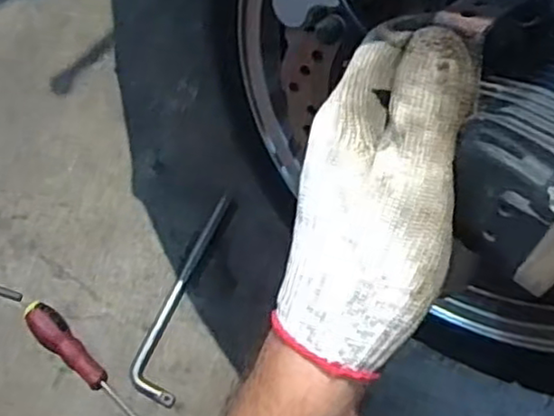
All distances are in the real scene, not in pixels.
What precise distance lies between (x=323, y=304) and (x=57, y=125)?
689 millimetres

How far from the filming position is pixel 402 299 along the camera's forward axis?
248 mm

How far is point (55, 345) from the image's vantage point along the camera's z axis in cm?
74.1

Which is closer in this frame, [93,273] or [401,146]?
[401,146]

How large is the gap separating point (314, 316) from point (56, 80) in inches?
28.04

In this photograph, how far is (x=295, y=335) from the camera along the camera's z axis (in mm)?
266

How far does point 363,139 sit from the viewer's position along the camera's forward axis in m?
0.261

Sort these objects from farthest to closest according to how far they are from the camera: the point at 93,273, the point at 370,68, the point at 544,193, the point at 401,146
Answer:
the point at 93,273
the point at 370,68
the point at 401,146
the point at 544,193

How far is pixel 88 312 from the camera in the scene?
2.573 ft

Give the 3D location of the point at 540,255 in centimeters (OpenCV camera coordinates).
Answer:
(8.6, 1.5, 23.7)

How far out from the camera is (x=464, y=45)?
0.778 feet

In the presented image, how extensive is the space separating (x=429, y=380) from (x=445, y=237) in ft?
1.962

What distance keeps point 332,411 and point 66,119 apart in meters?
0.687

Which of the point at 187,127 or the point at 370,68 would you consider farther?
the point at 187,127

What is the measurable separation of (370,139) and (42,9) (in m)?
0.766

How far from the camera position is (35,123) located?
85.1 centimetres

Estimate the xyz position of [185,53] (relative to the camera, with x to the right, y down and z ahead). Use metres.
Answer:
(-0.125, -0.211, 0.902)

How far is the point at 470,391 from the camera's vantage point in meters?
0.817

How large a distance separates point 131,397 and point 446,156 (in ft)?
1.998

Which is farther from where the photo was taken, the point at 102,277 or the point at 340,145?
the point at 102,277

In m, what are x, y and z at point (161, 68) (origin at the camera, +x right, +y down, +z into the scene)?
(-0.157, -0.190, 0.894)

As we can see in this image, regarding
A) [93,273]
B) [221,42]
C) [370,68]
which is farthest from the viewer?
[93,273]

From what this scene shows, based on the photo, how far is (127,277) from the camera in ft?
2.626
